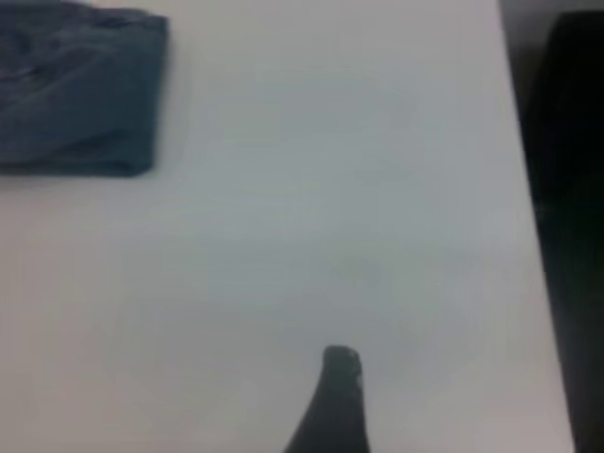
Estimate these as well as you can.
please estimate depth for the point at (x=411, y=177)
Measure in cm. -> 51.2 cm
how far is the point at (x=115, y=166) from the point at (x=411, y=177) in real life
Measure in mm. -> 261 mm
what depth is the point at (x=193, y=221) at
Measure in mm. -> 490 mm
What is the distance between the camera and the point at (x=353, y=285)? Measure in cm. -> 45.9 cm
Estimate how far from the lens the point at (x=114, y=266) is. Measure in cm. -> 46.8 cm
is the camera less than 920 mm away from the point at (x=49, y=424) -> yes
